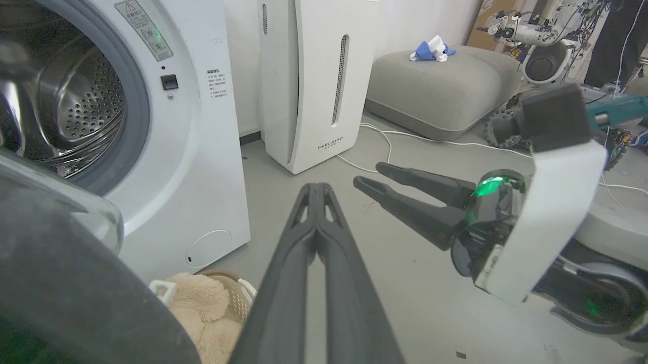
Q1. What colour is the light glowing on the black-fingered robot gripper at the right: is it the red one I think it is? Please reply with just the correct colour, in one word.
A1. Green

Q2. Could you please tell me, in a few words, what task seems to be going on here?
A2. Robot doing laundry

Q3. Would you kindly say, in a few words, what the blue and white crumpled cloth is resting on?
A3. The grey cushioned seat

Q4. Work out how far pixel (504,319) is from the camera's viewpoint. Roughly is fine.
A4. 610 mm

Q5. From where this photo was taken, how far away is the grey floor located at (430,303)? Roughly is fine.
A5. 629 mm

